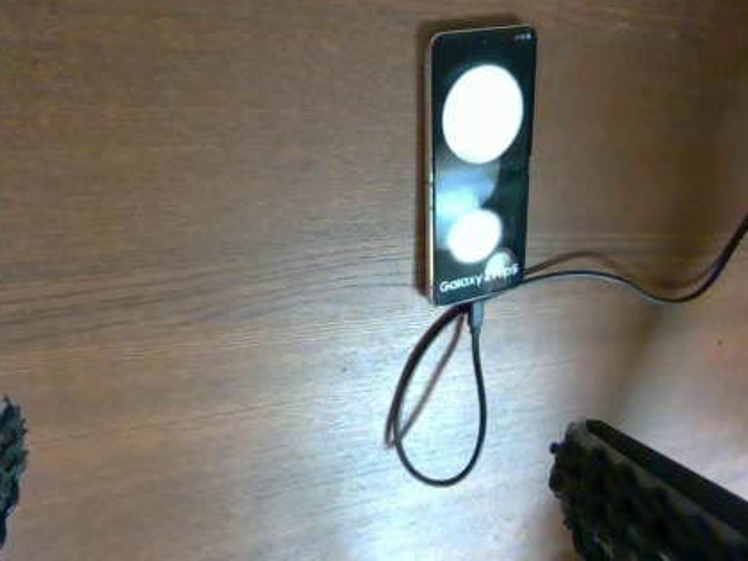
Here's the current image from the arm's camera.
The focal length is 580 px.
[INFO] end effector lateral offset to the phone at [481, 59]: right: 100 mm
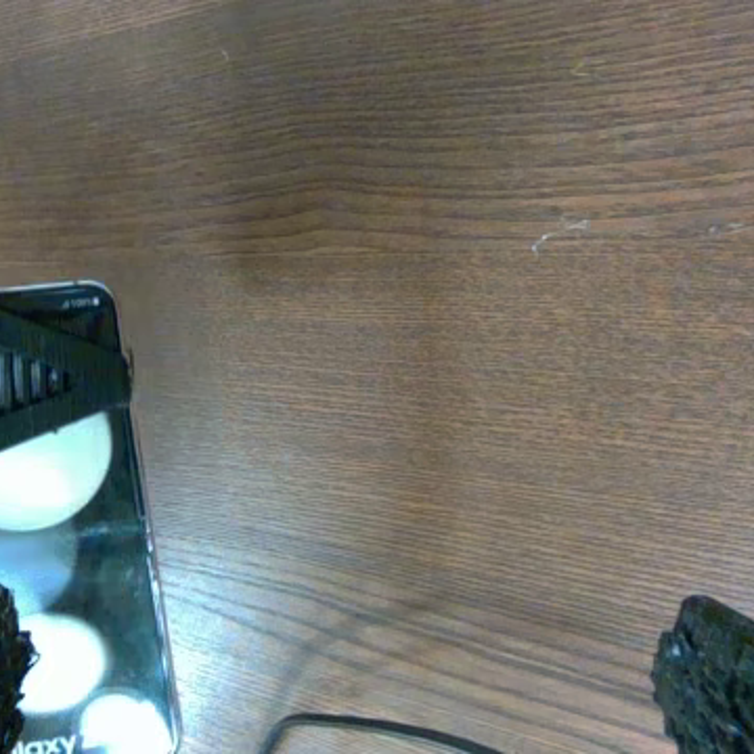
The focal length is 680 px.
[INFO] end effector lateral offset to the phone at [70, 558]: left: 93 mm
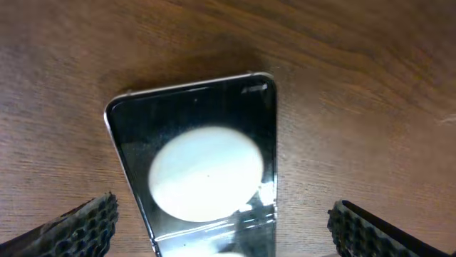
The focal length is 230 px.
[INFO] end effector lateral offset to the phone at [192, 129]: left: 14 mm
